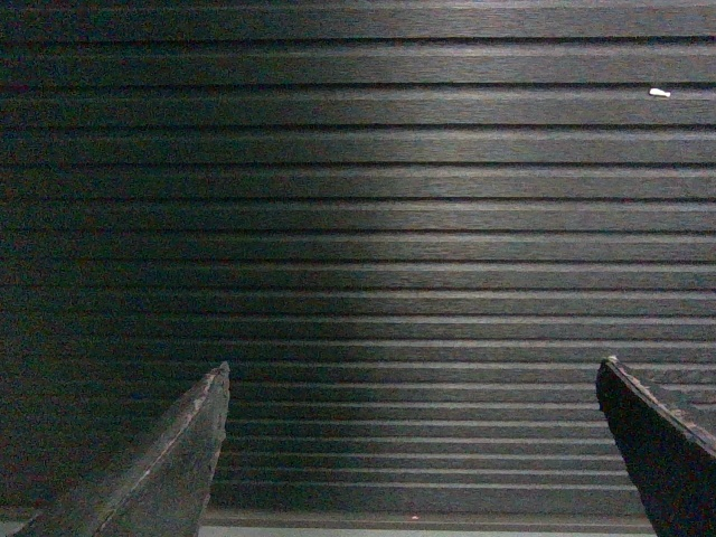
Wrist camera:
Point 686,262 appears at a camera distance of 0.300 meters.
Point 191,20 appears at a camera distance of 0.234 meters.
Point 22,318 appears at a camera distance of 0.330 meters.
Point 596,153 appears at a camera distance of 0.262 meters.
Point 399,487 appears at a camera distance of 0.426 meters.
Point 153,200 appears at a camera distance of 0.280 meters.
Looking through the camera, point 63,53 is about 0.246 meters away.
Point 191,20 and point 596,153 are 0.237 meters apart.
